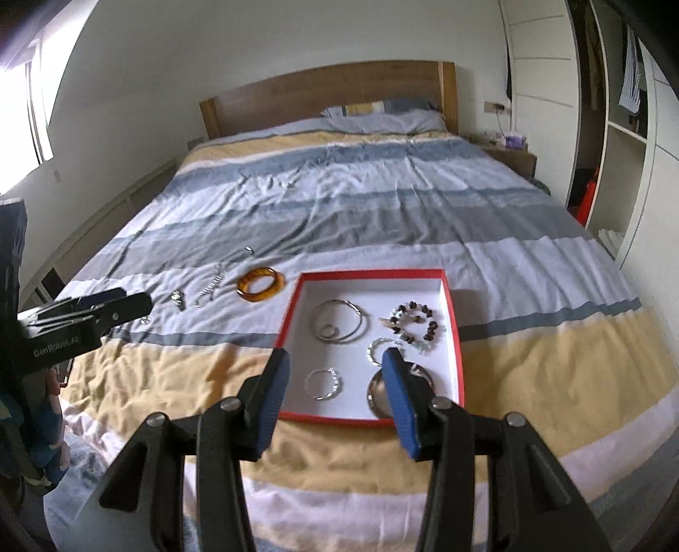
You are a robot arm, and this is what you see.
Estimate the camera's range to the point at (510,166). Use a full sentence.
The camera depth at the point at (510,166) is 50.6 inches.
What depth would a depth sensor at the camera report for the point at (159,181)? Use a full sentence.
Relative to the camera, the point at (159,181) sits at a depth of 65.8 inches.
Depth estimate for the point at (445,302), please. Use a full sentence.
The point at (445,302) sits 12.6 inches from the camera.
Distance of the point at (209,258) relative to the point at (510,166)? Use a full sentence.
The direct distance between the point at (510,166) and the point at (209,258) works out to 69.4 inches.
